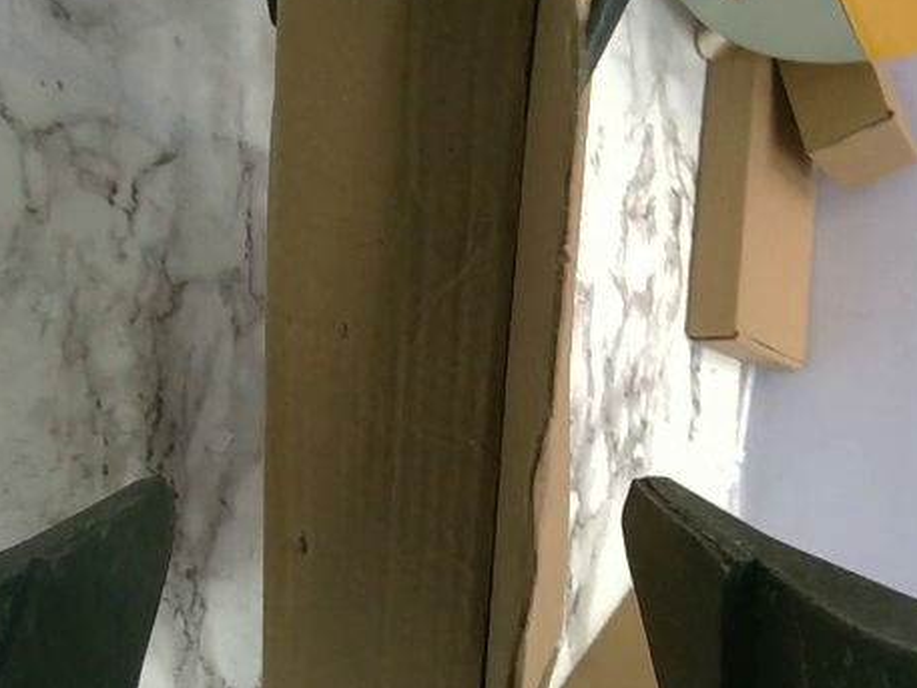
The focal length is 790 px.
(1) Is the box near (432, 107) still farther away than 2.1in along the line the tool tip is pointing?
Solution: Nope
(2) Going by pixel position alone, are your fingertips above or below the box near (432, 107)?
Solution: Below
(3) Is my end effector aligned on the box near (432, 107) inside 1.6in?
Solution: Nope
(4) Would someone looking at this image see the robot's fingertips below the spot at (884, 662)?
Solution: Nope
